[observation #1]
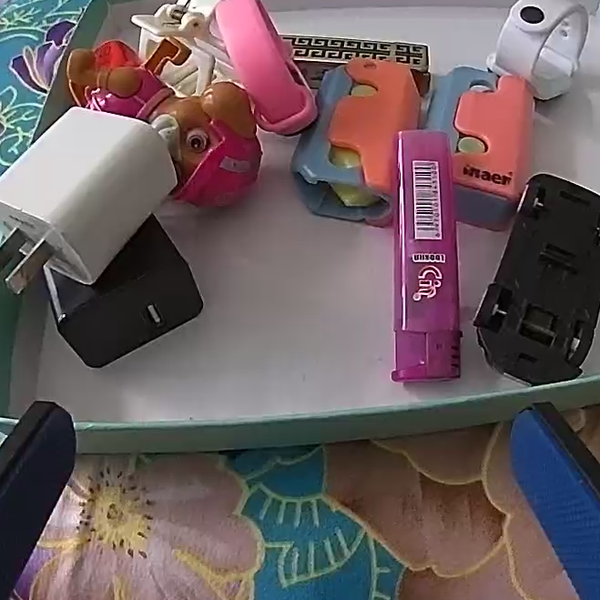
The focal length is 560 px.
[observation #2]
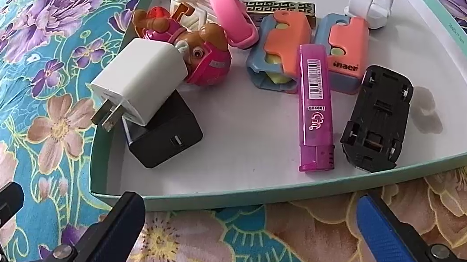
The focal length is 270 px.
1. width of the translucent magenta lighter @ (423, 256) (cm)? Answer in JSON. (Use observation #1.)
{"estimate_cm": 1.9}
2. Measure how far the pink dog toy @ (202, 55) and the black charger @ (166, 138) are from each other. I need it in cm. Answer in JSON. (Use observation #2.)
{"estimate_cm": 5.9}
